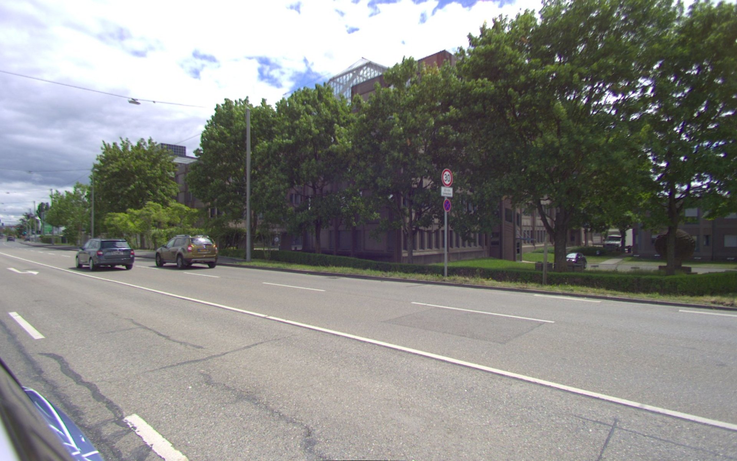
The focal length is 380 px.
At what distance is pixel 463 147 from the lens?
1900cm

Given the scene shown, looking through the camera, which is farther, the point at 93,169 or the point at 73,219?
the point at 73,219

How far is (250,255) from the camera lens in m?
25.2

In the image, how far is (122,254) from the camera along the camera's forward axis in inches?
656

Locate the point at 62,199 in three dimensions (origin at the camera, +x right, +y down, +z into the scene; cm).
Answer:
(-4862, -459, 6208)

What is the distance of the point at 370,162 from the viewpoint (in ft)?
78.7

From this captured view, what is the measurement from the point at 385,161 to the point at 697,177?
14.5m

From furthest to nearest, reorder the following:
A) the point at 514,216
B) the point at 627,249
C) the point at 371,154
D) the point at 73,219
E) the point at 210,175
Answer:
1. the point at 73,219
2. the point at 627,249
3. the point at 514,216
4. the point at 210,175
5. the point at 371,154

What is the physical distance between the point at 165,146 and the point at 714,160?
57421mm

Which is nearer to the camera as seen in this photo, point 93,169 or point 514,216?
point 514,216

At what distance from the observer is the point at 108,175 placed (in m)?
48.7

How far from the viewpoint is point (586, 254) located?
47.6 metres

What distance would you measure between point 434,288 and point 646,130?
10.2 meters

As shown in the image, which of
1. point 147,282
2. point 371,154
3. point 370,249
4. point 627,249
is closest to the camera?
point 147,282

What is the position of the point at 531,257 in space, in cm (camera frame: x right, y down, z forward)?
(2012, 327, 4566)

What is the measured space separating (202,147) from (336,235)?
14.1m

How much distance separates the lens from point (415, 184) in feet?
66.1

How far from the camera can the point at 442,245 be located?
120ft

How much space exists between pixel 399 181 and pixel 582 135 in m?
8.31

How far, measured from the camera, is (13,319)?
6948 mm

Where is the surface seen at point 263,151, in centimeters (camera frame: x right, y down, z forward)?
(-640, -483, 2467)

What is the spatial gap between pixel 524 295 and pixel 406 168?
1078 cm

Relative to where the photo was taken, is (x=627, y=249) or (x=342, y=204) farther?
(x=627, y=249)
